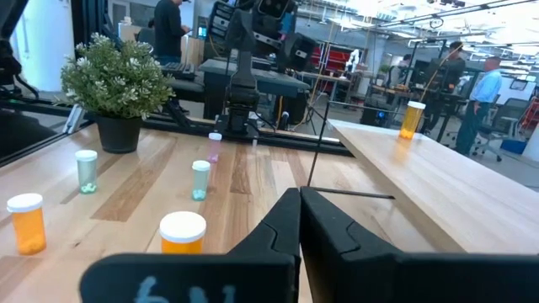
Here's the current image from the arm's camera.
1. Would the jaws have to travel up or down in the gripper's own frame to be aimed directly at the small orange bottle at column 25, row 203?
Down
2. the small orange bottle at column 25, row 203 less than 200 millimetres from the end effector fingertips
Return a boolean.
False
